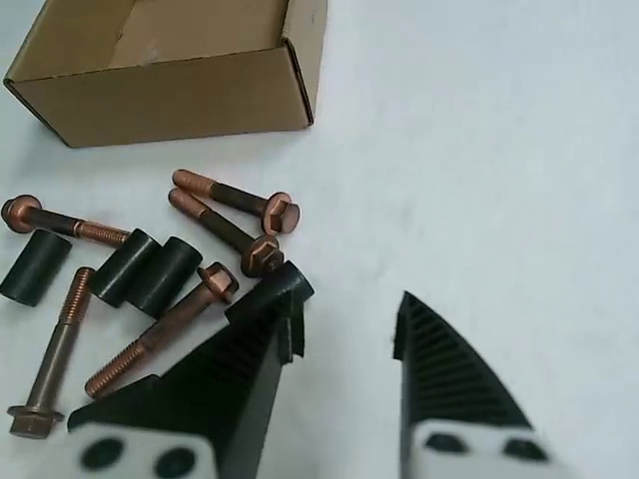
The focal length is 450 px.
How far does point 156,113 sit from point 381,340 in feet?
0.556

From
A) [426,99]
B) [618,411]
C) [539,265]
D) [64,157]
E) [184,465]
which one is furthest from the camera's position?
[64,157]

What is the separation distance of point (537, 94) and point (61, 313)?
250 millimetres

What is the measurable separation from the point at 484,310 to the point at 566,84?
0.423ft

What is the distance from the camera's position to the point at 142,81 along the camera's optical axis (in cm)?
22.4

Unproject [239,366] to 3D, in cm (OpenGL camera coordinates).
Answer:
(-2.0, -2.8, -9.9)

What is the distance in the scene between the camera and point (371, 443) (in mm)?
163

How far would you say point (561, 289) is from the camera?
0.582 ft

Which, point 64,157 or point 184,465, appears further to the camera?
point 64,157

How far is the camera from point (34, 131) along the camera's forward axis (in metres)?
0.285

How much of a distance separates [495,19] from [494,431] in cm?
24.8

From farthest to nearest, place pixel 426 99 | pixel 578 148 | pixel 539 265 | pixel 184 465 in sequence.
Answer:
pixel 426 99, pixel 578 148, pixel 539 265, pixel 184 465

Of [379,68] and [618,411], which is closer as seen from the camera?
[618,411]

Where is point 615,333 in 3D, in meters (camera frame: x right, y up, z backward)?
(0.105, -0.035, -0.166)

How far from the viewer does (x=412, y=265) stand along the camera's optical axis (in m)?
0.193

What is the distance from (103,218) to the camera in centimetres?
23.8

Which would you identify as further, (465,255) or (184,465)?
(465,255)

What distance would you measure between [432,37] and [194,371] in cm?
23.5

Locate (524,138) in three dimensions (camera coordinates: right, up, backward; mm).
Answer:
(92, 48, -215)

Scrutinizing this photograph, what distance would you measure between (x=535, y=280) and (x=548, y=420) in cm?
5.3

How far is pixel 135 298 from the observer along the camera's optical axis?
192 mm

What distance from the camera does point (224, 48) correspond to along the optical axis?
0.944 feet

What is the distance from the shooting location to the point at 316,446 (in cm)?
16.6
